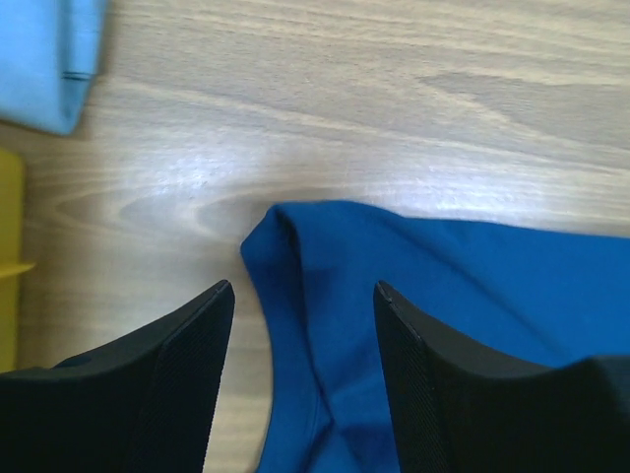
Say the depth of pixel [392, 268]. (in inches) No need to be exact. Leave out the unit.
7
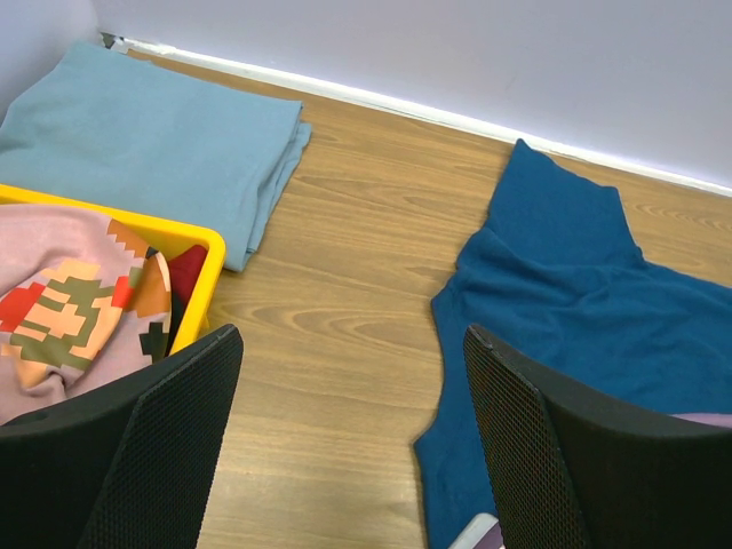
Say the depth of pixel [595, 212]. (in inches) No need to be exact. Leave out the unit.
22
